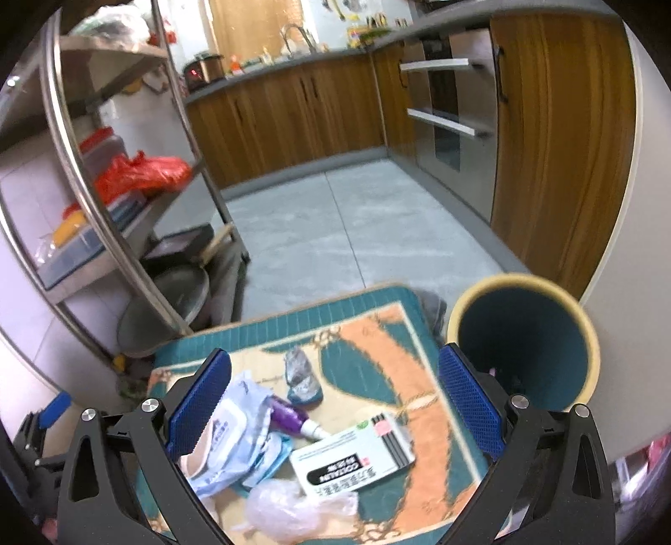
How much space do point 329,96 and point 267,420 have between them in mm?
1583

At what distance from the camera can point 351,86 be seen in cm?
122.4

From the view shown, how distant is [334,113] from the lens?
1329 millimetres

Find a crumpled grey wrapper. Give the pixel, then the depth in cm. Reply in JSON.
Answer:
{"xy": [300, 373], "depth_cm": 31.2}

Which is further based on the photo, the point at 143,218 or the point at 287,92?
the point at 287,92

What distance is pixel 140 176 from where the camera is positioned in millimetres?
390

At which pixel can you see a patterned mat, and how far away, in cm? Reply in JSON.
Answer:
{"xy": [378, 336], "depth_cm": 37.6}

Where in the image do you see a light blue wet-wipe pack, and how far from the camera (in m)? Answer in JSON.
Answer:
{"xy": [235, 436], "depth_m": 0.250}

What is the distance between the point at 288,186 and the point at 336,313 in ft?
4.324

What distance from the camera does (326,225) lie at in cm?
109.0

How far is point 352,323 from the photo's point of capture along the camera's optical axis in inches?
15.86

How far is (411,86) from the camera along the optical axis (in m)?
0.854

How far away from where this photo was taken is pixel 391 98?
1.110 meters

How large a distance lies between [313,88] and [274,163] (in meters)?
0.538

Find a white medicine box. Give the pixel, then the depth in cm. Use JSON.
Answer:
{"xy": [357, 453], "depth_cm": 23.4}

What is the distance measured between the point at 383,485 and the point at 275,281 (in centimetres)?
74.9

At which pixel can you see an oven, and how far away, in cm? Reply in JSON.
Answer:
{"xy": [453, 109], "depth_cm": 65.5}

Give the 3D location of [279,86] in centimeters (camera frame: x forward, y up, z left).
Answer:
(116.3, 110.1, 32.7)

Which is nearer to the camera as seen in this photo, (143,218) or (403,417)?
(403,417)

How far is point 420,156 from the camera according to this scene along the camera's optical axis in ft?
3.546

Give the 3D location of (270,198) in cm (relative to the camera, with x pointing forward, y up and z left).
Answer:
(145.1, 46.5, 38.9)

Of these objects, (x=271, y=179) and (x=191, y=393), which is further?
(x=271, y=179)

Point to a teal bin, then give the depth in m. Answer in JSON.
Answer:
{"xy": [524, 340], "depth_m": 0.390}
